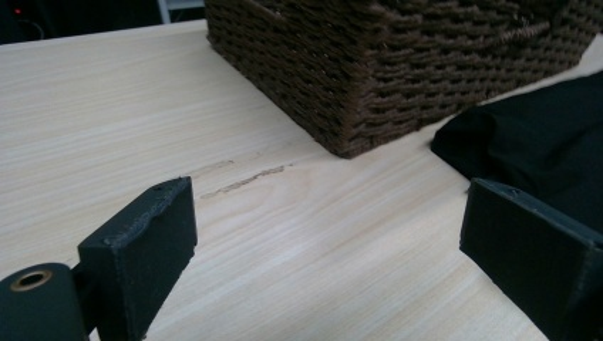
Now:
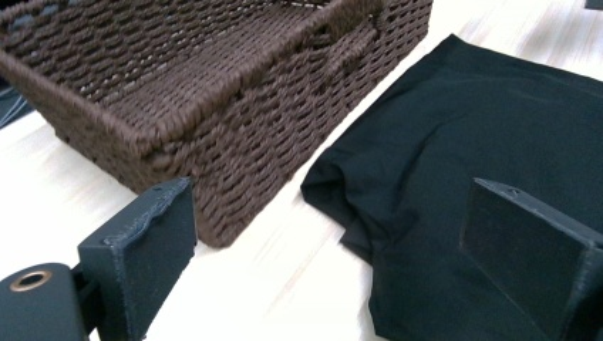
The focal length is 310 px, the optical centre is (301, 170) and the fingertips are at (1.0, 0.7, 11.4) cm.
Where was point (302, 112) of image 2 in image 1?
[463, 63]
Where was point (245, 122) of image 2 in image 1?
[431, 31]
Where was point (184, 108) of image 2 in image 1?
out of view
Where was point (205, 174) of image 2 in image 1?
[381, 60]
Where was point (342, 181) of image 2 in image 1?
[489, 134]
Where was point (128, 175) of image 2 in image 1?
[276, 71]
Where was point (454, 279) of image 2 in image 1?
out of view
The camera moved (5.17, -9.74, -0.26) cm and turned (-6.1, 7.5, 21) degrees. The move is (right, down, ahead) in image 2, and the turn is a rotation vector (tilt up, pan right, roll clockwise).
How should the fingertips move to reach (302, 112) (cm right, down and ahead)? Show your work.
Match in image 1: (463, 63)
Lens distortion: small
Without the rotation = (463, 63) rotated by (6.1, -7.5, -21) degrees = (368, -13)
Parallax in y = -13 - 112 = -125 px
Pixels from centre = -13 - 170 = -183 px
Depth = (focal length * move down - pixels from centre * move ahead) / parallax = (310 * (-9.74) - (-183) * (-0.26)) / (-125) = (-3019.4 - 47.58) / (-125) = -3066.98 / (-125) = 24.5 cm
Right of the camera = (x - centre x) * depth / focal length = (302 - 301) * 24.5 / 310 = 0.1 cm
Down from the camera = (y - centre y) * depth / focal length = (112 - 170) * 24.5 / 310 = -4.6 cm
From the fingertips = (right, down, depth) - fingertips = (0.1, -4.6, 24.5) - (1.0, 0.7, 11.4) = (-0.9, -5.3, 13.1) cm
If I closed now, would that point be between the fingertips? no
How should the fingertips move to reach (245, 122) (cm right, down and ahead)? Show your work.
Match in image 1: (431, 31)
Lens distortion: small
Without the rotation = (431, 31) rotated by (6.1, -7.5, -21) degrees = (328, -36)
Parallax in y = -36 - 122 = -158 px
Pixels from centre = -36 - 170 = -206 px
Depth = (focal length * move down - pixels from centre * move ahead) / parallax = (310 * (-9.74) - (-206) * (-0.26)) / (-158) = (-3019.4 - 53.56) / (-158) = -3072.96 / (-158) = 19.4 cm
Right of the camera = (x - centre x) * depth / focal length = (245 - 301) * 19.4 / 310 = -3.5 cm
Down from the camera = (y - centre y) * depth / focal length = (122 - 170) * 19.4 / 310 = -3.0 cm
From the fingertips = (right, down, depth) - fingertips = (-3.5, -3.0, 19.4) - (1.0, 0.7, 11.4) = (-4.5, -3.7, 8.0) cm
If I closed now, would that point be between the fingertips? no
